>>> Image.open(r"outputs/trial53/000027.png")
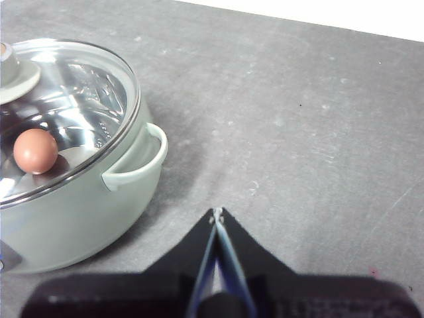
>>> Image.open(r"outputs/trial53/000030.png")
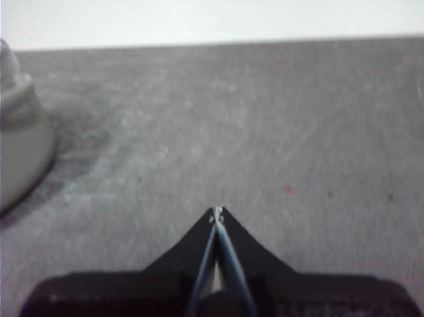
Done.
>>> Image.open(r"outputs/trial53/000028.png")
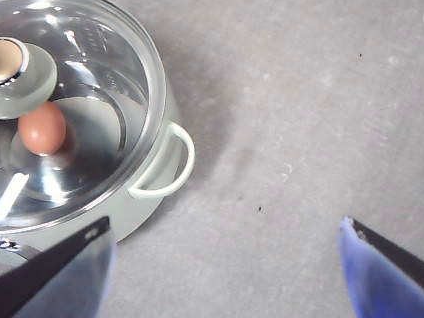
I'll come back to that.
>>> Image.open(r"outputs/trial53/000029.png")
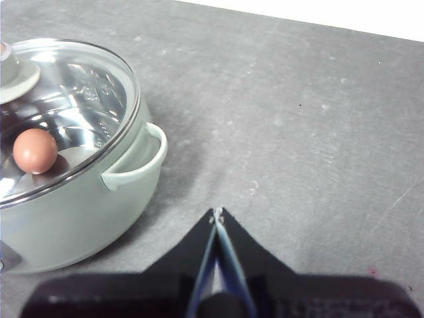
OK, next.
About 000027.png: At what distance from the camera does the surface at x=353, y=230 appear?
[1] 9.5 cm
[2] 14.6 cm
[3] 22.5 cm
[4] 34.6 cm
[4] 34.6 cm
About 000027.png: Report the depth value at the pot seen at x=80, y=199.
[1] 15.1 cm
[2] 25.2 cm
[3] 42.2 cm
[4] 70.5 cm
[2] 25.2 cm
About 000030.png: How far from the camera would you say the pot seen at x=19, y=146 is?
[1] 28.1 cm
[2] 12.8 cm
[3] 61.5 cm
[1] 28.1 cm
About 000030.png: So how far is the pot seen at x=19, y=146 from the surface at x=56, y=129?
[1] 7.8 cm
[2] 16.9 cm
[2] 16.9 cm
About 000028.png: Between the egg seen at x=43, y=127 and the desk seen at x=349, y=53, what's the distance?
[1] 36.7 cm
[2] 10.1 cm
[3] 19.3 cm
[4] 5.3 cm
[1] 36.7 cm
